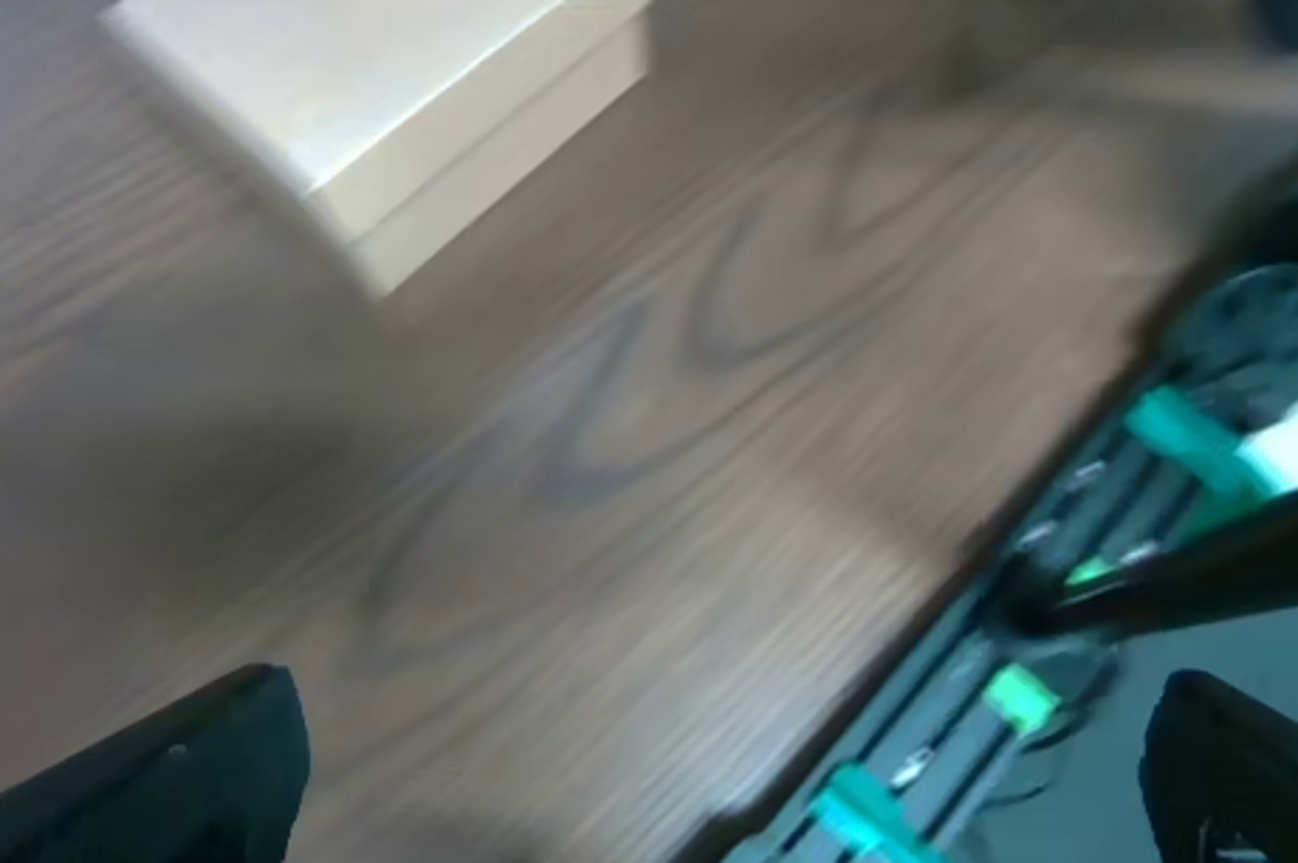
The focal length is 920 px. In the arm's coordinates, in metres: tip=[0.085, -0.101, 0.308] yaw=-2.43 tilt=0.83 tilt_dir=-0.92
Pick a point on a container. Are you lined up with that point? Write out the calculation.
Container: pixel (387, 54)
Spot straight below the gripper: (662, 739)
Gap right in the picture ≈ -0.126 m
Gap up in the picture ≈ 0.266 m
Picture right, in the arm's axes = (cos(yaw), sin(yaw)) = (cos(-2.43), sin(-2.43)) = (-0.757, -0.653)
Picture up, in the arm's axes = (-sin(yaw), cos(yaw)) = (0.653, -0.757)
Move = gap right × picture right + gap up × picture up = -0.126 × (-0.757, -0.653) + 0.266 × (0.653, -0.757) = (0.269, -0.119) m
Target = tip + move = (0.085, -0.101) + (0.269, -0.119) = (0.354, -0.220) m
Length of the move = √(0.269² + (-0.119)²) = 0.294 m
Lined up (within 0.02 m)? 0.294 ≥ 0.02, so no
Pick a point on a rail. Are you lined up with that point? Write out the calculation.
Rail: pixel (1022, 703)
Spot straight below the gripper: (662, 739)
Gap right in the picture ≈ 0.154 m
Gap up in the picture ≈ 0.016 m
Picture right, in the arm's axes = (cos(yaw), sin(yaw)) = (cos(-2.43), sin(-2.43)) = (-0.757, -0.653)
Picture up, in the arm's axes = (-sin(yaw), cos(yaw)) = (0.653, -0.757)
Move = gap right × picture right + gap up × picture up = 0.154 × (-0.757, -0.653) + 0.016 × (0.653, -0.757) = (-0.106, -0.113) m
Target = tip + move = (0.085, -0.101) + (-0.106, -0.113) = (-0.021, -0.214) m
Length of the move = √((-0.106)² + (-0.113)²) = 0.155 m
Lined up (within 0.02 m)? 0.155 ≥ 0.02, so no
